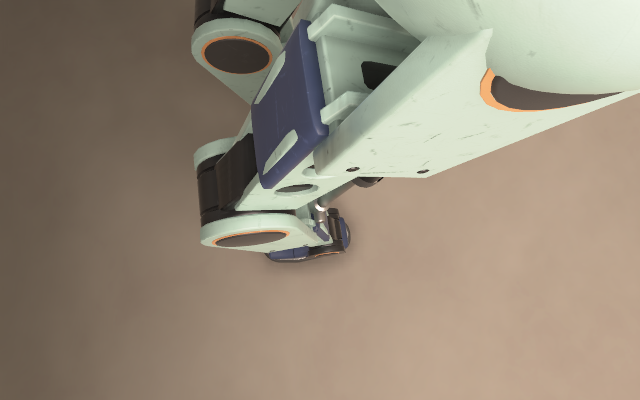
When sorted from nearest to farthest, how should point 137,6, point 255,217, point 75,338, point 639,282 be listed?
1. point 255,217
2. point 75,338
3. point 639,282
4. point 137,6

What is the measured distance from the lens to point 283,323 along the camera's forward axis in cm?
75.7

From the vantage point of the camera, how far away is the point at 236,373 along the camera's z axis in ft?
2.413

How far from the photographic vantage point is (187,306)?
757 millimetres

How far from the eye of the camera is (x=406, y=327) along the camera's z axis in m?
0.764

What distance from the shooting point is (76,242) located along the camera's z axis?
0.774 meters

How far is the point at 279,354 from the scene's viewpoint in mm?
745

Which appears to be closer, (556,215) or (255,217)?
(255,217)

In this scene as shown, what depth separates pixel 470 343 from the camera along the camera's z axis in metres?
0.762

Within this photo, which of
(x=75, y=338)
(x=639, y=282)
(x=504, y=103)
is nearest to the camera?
(x=504, y=103)

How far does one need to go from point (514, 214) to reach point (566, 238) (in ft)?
0.351

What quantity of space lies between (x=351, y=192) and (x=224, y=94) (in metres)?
0.321

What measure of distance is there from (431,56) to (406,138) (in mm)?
53

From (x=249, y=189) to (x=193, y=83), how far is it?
62.3cm

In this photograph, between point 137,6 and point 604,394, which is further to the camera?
point 137,6

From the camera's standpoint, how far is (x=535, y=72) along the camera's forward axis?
120 mm

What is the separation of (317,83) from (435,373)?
680mm

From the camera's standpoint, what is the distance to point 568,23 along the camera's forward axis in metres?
0.100

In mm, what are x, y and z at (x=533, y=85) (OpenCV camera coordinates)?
(66, -35, 131)

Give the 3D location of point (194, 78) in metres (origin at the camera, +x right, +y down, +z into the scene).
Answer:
(-0.253, -0.245, 0.855)

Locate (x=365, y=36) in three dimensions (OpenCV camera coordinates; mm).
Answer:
(24, -85, 220)

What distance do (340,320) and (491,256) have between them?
12.14 inches
